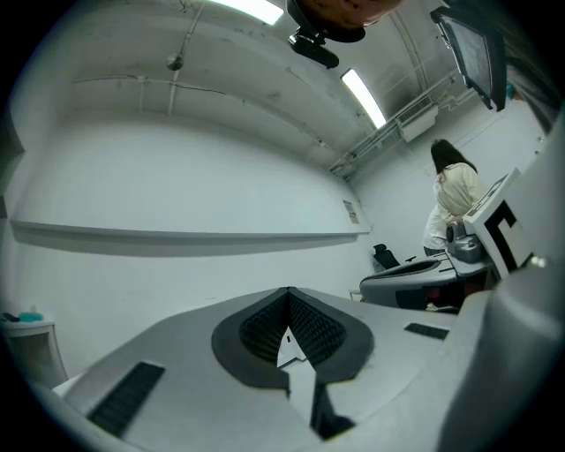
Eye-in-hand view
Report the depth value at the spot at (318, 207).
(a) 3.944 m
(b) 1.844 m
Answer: b
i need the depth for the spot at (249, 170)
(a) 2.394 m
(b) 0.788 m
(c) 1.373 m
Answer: c
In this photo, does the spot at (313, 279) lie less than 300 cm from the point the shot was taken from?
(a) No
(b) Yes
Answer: b
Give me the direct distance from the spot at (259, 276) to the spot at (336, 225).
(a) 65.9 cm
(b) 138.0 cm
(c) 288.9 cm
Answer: b
